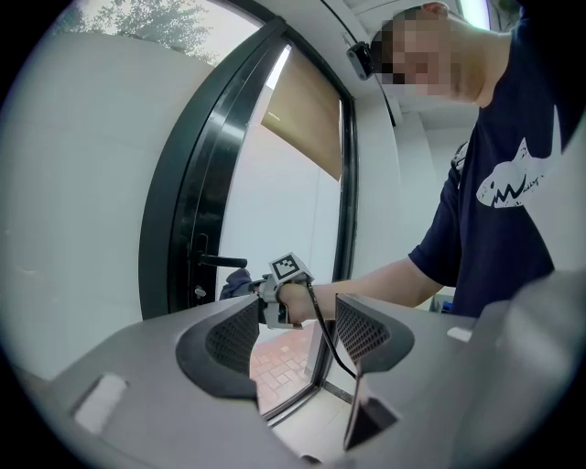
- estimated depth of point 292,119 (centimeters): 50.5
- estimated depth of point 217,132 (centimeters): 30.7
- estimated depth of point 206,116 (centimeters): 26.2
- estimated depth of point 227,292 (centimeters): 32.2
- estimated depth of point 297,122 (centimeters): 52.4
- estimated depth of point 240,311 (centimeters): 6.8
